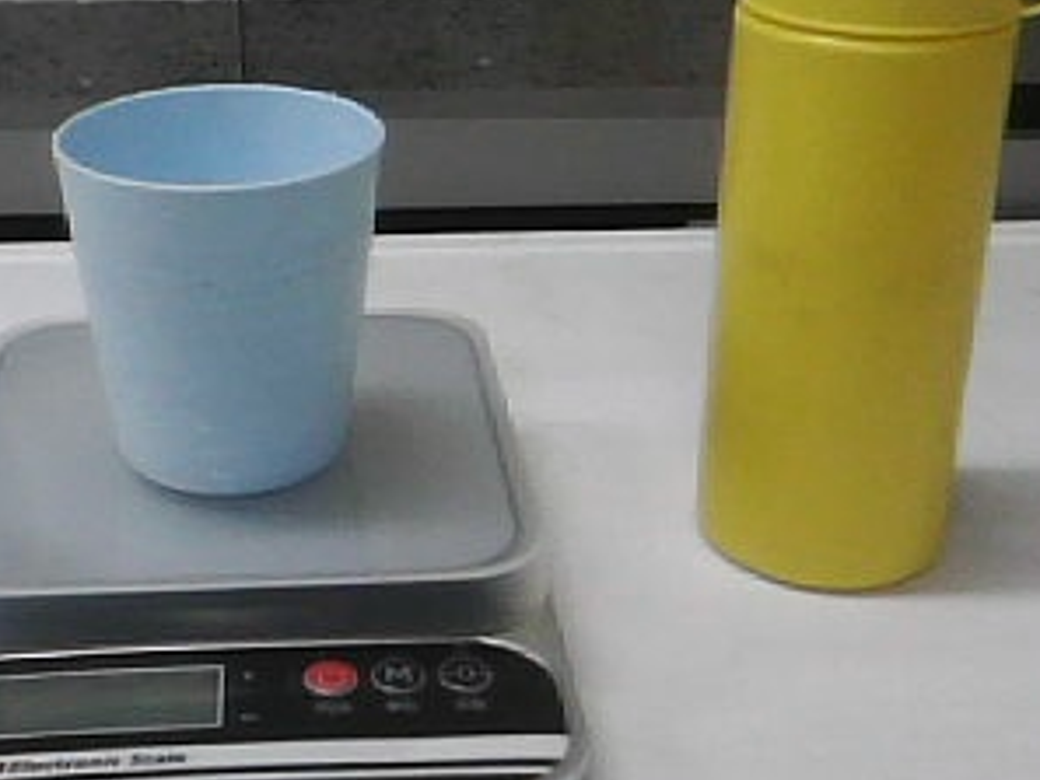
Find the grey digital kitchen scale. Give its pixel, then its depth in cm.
(106, 659), 37.7 cm
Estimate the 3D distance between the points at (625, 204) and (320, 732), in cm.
37.1
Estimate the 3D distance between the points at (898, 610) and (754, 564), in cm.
3.6
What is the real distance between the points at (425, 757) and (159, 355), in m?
0.108
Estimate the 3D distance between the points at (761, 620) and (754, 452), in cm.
4.1
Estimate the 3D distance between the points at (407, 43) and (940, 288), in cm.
27.9
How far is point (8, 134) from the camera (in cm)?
66.1
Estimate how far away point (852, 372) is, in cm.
40.8
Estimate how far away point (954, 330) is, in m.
0.411
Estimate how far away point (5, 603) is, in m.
0.375
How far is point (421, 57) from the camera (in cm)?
63.8
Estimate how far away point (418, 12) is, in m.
0.630
